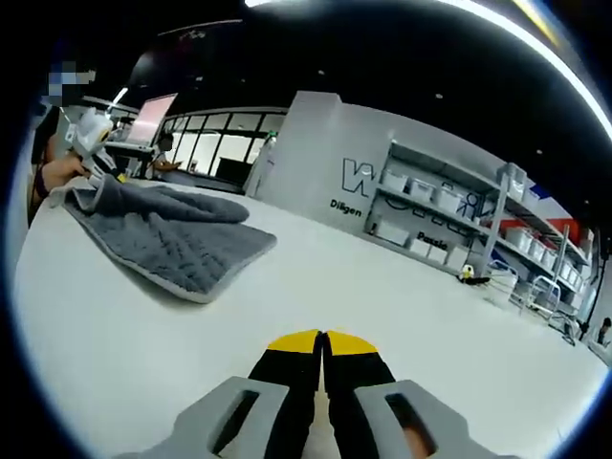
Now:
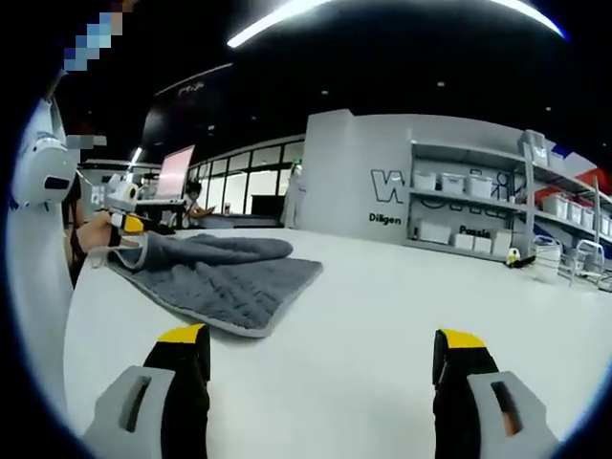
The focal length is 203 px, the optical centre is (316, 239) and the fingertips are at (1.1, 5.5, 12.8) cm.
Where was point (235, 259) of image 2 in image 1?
[189, 215]
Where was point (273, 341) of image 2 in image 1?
[213, 309]
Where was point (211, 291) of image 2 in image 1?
[159, 245]
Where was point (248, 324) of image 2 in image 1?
[190, 286]
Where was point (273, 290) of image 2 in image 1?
[221, 254]
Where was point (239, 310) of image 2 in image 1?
[184, 270]
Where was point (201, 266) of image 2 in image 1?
[154, 217]
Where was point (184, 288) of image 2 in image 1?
[132, 238]
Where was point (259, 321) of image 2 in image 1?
[202, 285]
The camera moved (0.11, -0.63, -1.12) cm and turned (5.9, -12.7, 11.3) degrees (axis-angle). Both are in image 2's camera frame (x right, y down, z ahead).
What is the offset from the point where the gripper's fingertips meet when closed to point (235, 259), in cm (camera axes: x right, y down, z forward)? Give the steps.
Same point in image 1: (189, 215)
Lens distortion: too large to triangulate
Depth by eye ≈ 34.4 cm
Right of the camera ≈ -14.6 cm
Down from the camera ≈ 3.6 cm
Offset = (right, down, depth) - fingertips = (-14.6, 3.6, 34.4) - (1.1, 5.5, 12.8) = (-15.7, -1.9, 21.6) cm
If I closed now, would that point be between the fingertips? no
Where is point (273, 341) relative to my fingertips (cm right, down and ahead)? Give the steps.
Same point in image 1: (213, 309)
Lens distortion: too large to triangulate
Depth by eye ≈ 15.5 cm
Right of the camera ≈ -3.7 cm
Down from the camera ≈ 8.7 cm
Offset = (right, down, depth) - fingertips = (-3.7, 8.7, 15.5) - (1.1, 5.5, 12.8) = (-4.8, 3.2, 2.7) cm
If I closed now, would that point be between the fingertips? no
